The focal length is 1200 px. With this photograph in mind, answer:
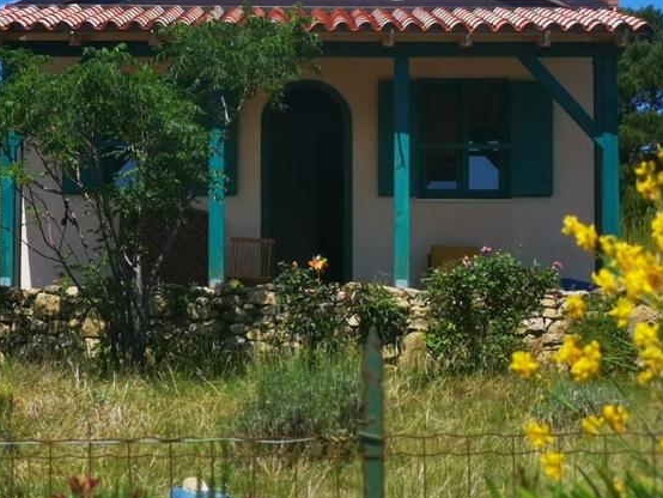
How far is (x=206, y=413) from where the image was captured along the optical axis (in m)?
8.31

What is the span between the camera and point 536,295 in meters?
10.6

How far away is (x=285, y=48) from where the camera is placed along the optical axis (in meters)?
10.3

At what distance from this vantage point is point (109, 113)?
9.76m

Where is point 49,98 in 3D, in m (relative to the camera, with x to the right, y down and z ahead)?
(-2.26, -1.20, 9.57)

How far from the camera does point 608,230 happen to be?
40.6 feet

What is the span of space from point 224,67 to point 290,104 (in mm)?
3623

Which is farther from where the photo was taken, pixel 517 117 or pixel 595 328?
pixel 517 117

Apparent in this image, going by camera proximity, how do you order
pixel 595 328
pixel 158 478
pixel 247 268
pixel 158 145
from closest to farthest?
pixel 158 478, pixel 595 328, pixel 158 145, pixel 247 268

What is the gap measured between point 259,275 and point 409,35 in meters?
2.84

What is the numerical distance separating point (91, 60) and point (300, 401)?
370 cm

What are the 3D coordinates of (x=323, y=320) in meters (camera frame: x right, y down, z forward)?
(-0.07, 0.64, 10.83)

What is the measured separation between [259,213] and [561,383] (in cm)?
614

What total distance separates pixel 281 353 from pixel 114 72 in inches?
110

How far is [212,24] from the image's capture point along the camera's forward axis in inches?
406

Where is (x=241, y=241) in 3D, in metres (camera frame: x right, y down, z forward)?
(-0.93, -0.08, 12.35)

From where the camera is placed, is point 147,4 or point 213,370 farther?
point 147,4

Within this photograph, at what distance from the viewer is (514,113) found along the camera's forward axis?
12900mm

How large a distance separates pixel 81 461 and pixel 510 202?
6.99 m

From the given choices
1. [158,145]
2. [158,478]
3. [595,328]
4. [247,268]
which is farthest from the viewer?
[247,268]

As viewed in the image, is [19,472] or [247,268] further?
[247,268]

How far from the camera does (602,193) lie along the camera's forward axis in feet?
40.7

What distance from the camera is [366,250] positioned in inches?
510
